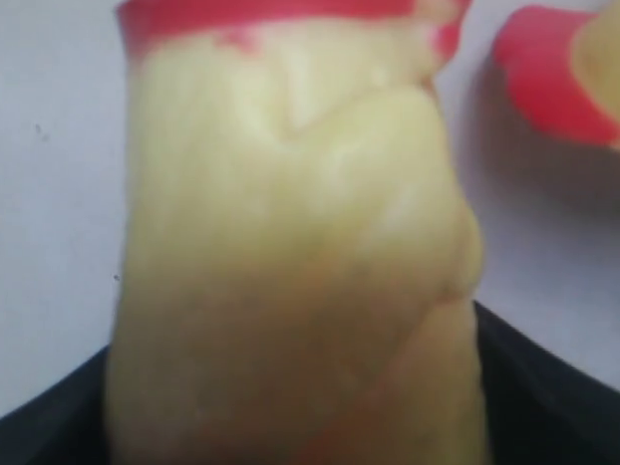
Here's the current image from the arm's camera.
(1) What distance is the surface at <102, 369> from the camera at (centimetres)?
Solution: It's 9.0 centimetres away.
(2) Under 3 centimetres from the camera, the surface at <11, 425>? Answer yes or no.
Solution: no
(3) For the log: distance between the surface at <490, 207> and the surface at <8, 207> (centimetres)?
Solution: I get 12.6 centimetres.
